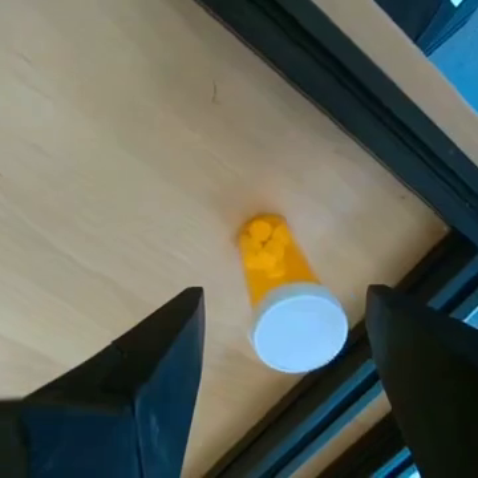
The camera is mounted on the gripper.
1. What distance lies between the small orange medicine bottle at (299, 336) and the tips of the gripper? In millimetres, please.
11 mm
